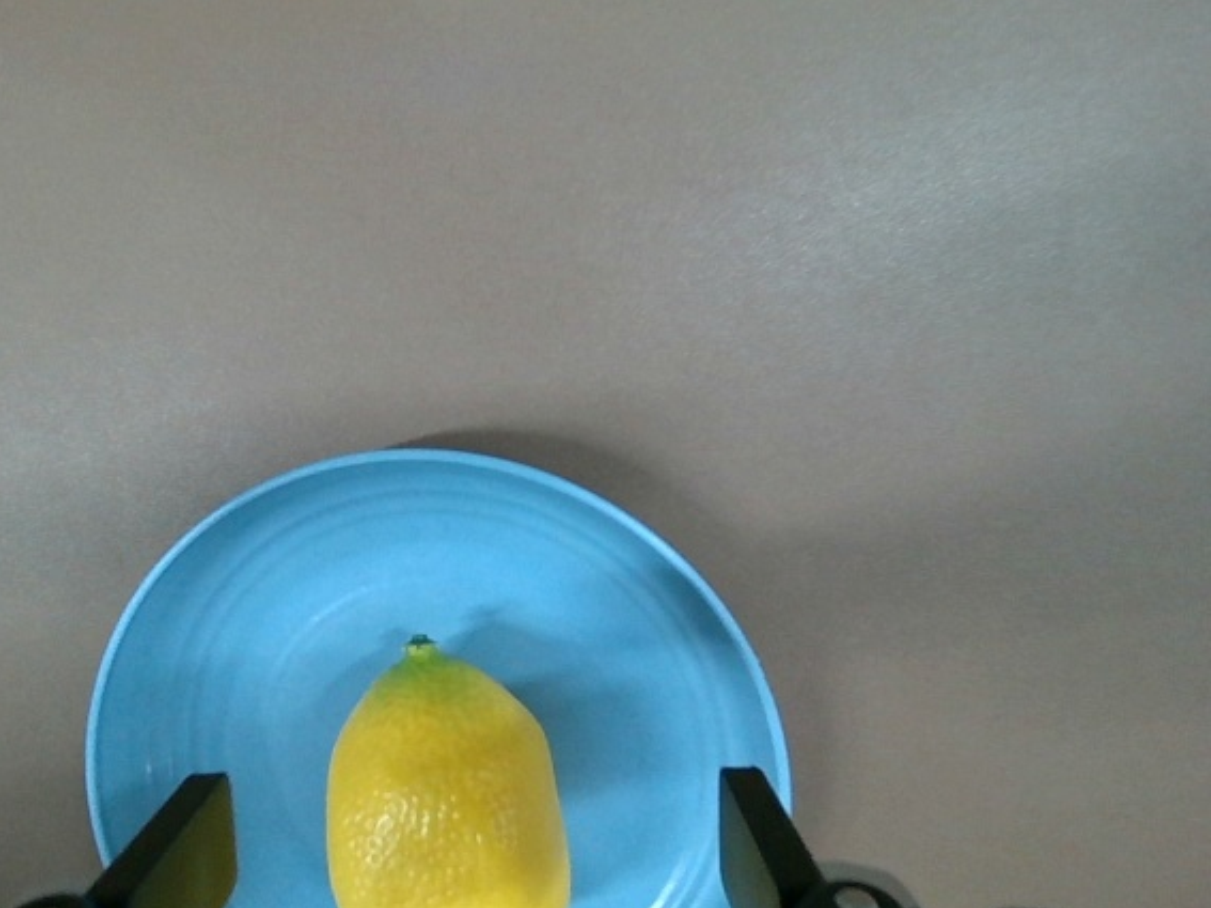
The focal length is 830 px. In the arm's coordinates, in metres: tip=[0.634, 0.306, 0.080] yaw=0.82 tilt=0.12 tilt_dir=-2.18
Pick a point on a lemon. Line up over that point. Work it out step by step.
Lemon: pixel (447, 817)
Where the gripper would land: (513, 682)
Offset right in the picture ≈ -0.012 m
Offset up in the picture ≈ -0.021 m
Picture right, in the arm's axes = (cos(yaw), sin(yaw)) = (cos(0.82), sin(0.82)) = (0.682, 0.731)
Picture up, in the arm's axes = (-sin(yaw), cos(yaw)) = (-0.731, 0.682)
Move = offset right × picture right + offset up × picture up = -0.012 × (0.682, 0.731) + (-0.021) × (-0.731, 0.682) = (0.007, -0.023) m
Target = tip + move = (0.634, 0.306) + (0.007, -0.023) = (0.641, 0.283) m
Distance to move = √(0.007² + (-0.023)²) = 0.024 m
Lined up before moving (within 0.02 m)? 0.024 ≥ 0.02, so no
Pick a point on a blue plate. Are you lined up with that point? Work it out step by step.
Blue plate: pixel (250, 627)
Where the gripper would land: (513, 682)
Offset right in the picture ≈ -0.080 m
Offset up in the picture ≈ 0.007 m
Picture right, in the arm's axes = (cos(yaw), sin(yaw)) = (cos(0.82), sin(0.82)) = (0.682, 0.731)
Picture up, in the arm's axes = (-sin(yaw), cos(yaw)) = (-0.731, 0.682)
Move = offset right × picture right + offset up × picture up = -0.080 × (0.682, 0.731) + 0.007 × (-0.731, 0.682) = (-0.060, -0.054) m
Target = tip + move = (0.634, 0.306) + (-0.060, -0.054) = (0.574, 0.252) m
Distance to move = √((-0.060)² + (-0.054)²) = 0.081 m
Lined up (within 0.02 m)? 0.081 ≥ 0.02, so no
